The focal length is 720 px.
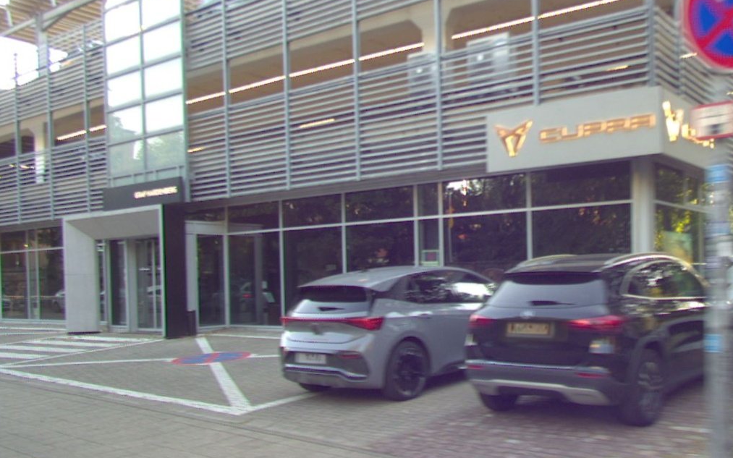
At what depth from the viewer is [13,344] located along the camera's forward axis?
66.7ft

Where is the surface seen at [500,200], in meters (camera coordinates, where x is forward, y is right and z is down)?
(38.51, 7.23, -1.50)

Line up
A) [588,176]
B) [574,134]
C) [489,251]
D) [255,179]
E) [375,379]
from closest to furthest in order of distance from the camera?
1. [375,379]
2. [574,134]
3. [588,176]
4. [255,179]
5. [489,251]

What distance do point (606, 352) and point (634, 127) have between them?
5.96 meters

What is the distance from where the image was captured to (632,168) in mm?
12883

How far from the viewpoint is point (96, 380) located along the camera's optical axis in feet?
40.7

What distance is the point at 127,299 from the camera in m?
20.3

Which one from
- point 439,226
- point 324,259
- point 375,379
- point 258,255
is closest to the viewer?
point 375,379

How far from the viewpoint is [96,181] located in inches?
864

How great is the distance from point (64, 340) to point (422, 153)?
11385 mm

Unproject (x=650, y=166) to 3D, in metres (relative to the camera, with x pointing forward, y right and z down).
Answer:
(11.85, 4.84, -1.06)

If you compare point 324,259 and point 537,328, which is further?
point 324,259

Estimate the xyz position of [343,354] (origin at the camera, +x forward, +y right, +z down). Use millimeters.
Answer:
(8225, -243, 1389)

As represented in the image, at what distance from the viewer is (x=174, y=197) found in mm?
18704

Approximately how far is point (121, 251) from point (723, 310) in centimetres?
1848

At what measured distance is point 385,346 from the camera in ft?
26.9

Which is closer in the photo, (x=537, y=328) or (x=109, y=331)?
(x=537, y=328)

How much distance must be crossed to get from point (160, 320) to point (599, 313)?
17432 millimetres

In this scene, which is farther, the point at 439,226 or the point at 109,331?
the point at 109,331

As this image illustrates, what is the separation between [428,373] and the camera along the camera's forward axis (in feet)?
28.5

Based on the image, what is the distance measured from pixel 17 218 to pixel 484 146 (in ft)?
65.7

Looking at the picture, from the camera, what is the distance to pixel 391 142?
14.6 m

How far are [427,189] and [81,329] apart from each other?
35.6ft
